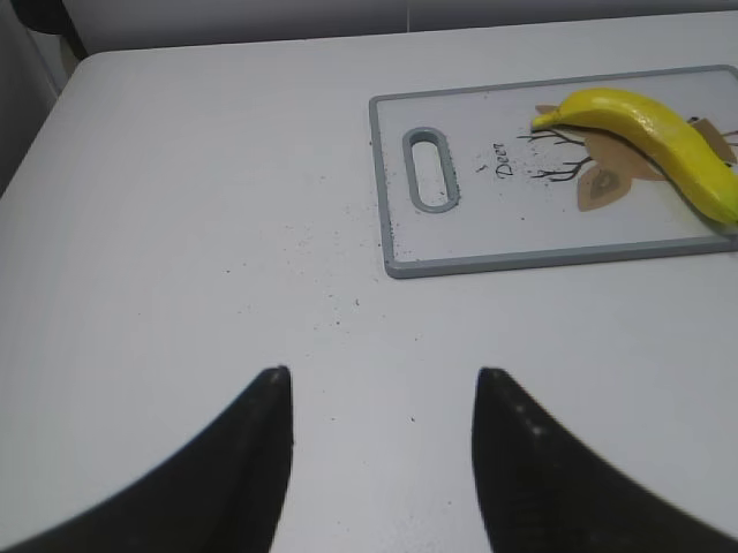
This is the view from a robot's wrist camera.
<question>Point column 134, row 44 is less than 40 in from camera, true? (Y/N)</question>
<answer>Y</answer>
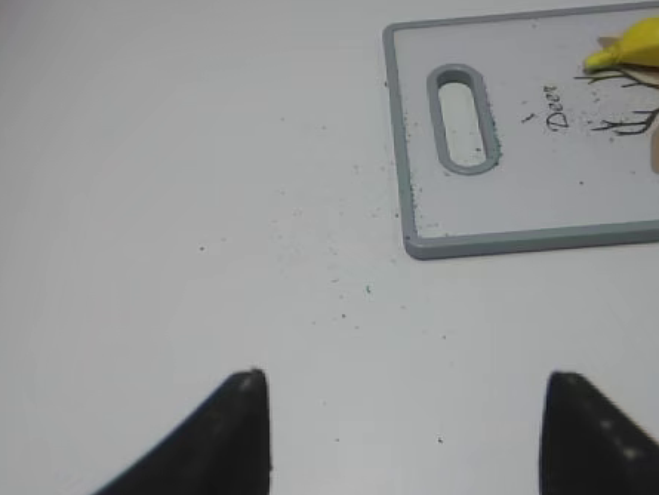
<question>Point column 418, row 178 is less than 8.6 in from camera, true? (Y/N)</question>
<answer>N</answer>
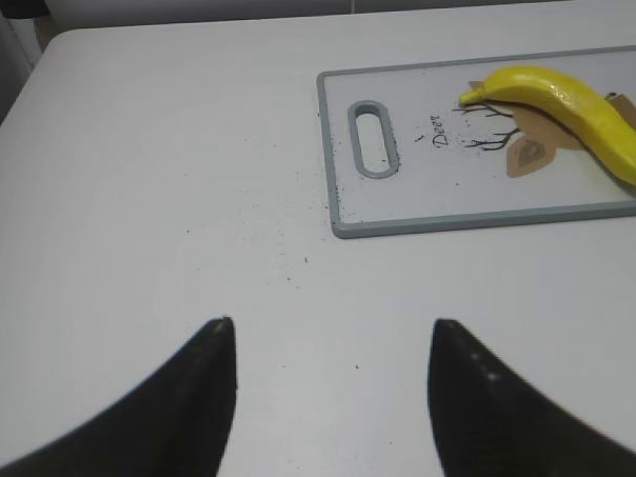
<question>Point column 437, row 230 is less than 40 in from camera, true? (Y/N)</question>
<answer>Y</answer>
